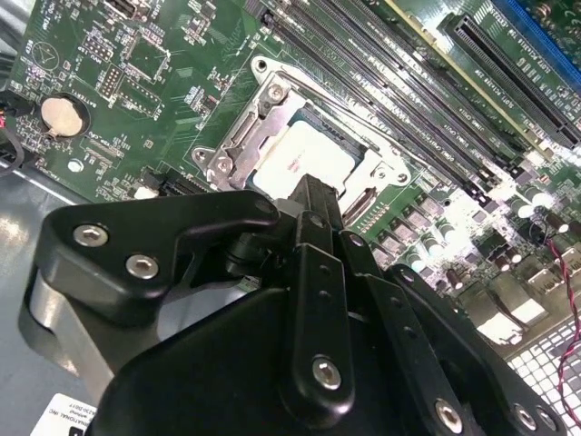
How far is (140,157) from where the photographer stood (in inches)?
7.67

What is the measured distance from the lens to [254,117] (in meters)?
0.177

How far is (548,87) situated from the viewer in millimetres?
175

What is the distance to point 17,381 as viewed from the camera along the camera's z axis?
4.92 inches

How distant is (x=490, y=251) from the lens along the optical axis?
21.0 cm

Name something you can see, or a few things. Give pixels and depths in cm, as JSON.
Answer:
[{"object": "coin battery", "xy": [62, 115], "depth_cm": 17.8}, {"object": "cpu", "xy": [314, 153], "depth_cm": 18.3}]

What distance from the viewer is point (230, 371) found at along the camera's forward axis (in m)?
0.063

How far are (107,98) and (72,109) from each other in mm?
18

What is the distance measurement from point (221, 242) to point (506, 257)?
0.184 meters

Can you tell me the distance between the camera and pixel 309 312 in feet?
0.246

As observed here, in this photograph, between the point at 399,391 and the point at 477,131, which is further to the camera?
the point at 477,131

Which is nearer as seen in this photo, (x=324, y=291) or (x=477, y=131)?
(x=324, y=291)

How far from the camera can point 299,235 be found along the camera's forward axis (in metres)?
0.111

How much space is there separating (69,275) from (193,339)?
0.026m

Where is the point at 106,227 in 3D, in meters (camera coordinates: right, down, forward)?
(-0.038, 0.002, 0.074)

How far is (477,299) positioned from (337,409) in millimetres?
201

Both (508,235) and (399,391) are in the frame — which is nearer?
(399,391)

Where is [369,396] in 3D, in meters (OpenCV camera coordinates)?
(0.016, 0.035, 0.070)
